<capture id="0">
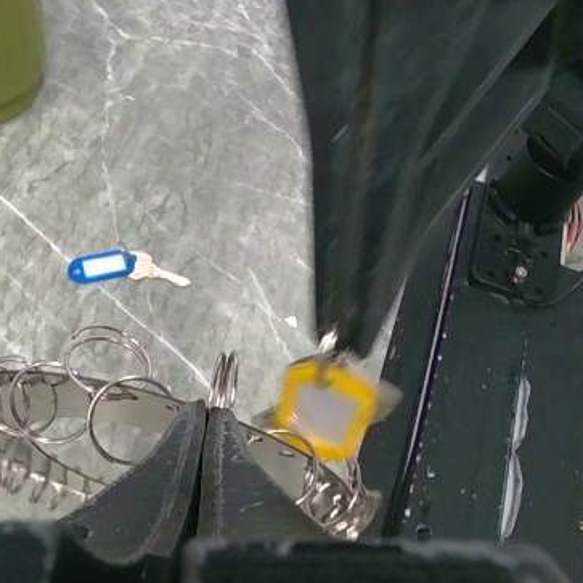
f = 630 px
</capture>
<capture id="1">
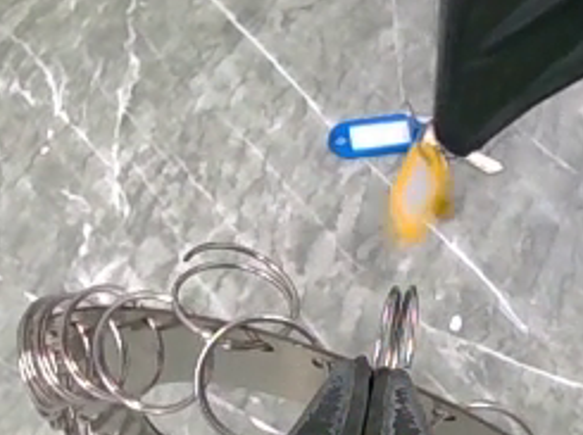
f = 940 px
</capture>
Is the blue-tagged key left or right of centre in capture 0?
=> Left
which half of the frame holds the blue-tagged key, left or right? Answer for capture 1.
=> Right
